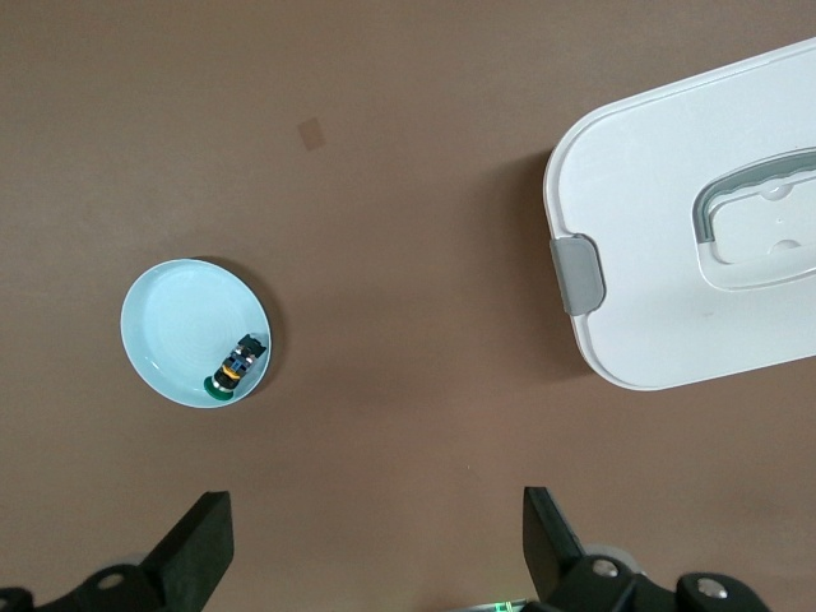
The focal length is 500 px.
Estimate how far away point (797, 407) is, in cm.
56.6
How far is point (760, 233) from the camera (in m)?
0.378
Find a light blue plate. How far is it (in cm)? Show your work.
Pixel: (188, 311)
Edge pixels: (135, 282), (255, 385)
Span in pixels = √((255 − 135)² + (385 − 282)²) = 158 px
Real span ≈ 18.5 cm
Depth = focal length × real span ÷ span in pixels = 500 × 18.5 ÷ 158 = 58.5 cm
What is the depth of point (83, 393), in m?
0.637
